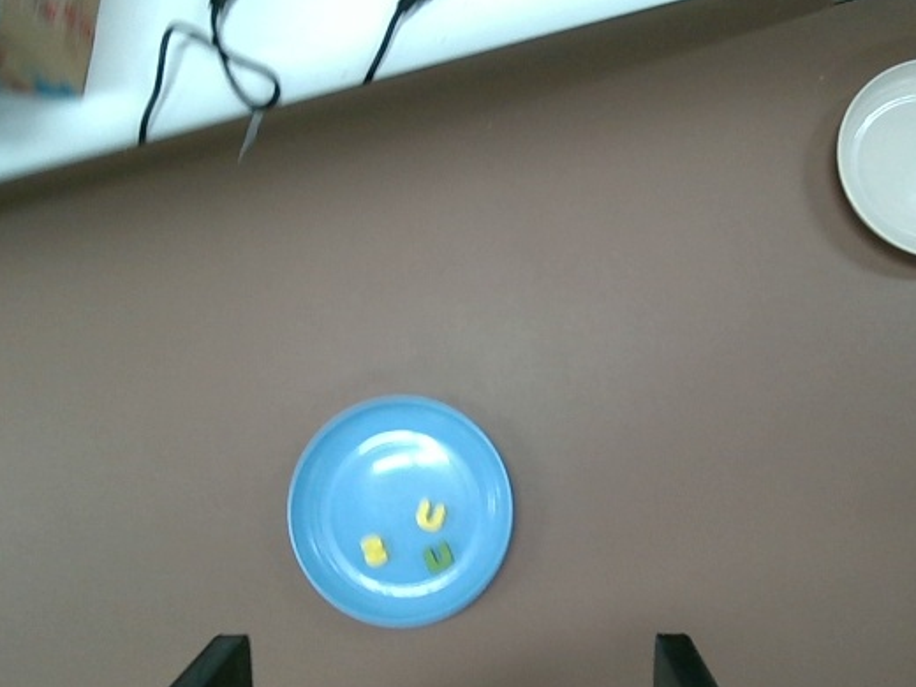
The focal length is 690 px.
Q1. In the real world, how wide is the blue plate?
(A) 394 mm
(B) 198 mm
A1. B

